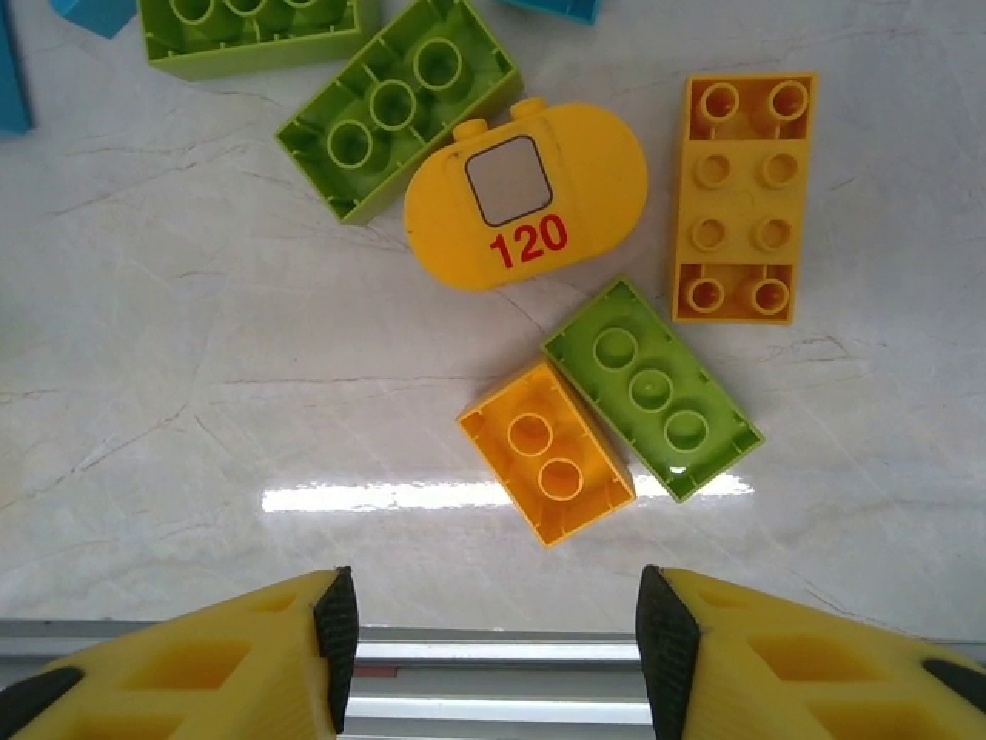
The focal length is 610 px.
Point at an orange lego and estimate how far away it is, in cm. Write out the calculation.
Position in the image: (532, 430)
Edge pixels: (502, 387), (594, 520)
Apparent size = √((594 - 502)² + (520 - 387)²) = 162 px
Physical size ≈ 4.7 cm
Distance from the camera = focal length × physical size / apparent size = 610 × 4.7 / 162 = 17.7 cm
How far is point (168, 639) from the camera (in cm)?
6.9
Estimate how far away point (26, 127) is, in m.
0.197
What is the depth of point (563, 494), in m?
0.176
